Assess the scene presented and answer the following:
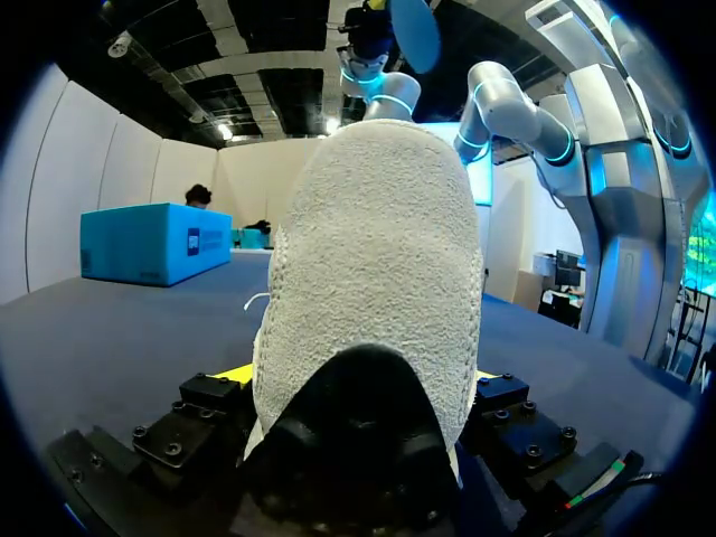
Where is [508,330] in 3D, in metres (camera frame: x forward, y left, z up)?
(0.259, -0.201, -0.074)

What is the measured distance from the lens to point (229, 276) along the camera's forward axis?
0.446 m

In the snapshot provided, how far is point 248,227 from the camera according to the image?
184.1 centimetres

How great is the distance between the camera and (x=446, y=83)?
10.049 ft

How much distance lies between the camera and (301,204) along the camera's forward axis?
3.14 inches

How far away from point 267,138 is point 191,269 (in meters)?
5.348

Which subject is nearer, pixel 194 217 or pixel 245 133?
pixel 194 217

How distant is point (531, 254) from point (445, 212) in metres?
3.239

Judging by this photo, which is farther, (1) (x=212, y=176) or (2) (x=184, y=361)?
(1) (x=212, y=176)

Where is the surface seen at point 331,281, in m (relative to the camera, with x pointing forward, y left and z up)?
(0.074, 0.008, -0.002)

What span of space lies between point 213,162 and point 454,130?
2638 mm

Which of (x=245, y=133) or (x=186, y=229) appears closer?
(x=186, y=229)

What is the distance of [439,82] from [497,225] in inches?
117.99

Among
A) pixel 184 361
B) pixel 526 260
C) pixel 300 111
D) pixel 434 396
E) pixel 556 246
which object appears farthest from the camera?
pixel 300 111

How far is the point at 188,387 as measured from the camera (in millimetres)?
68

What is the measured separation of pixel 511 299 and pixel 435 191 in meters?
3.249

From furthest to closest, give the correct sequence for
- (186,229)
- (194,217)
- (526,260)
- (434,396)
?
(526,260) → (194,217) → (186,229) → (434,396)

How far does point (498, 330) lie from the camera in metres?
0.260

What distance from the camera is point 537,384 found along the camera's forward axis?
0.134 metres

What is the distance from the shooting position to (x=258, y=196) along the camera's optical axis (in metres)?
2.290

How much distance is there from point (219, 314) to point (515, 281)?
324.3 cm

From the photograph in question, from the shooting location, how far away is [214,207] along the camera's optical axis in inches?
92.00

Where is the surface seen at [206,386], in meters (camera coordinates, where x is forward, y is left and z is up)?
(0.075, 0.061, -0.046)
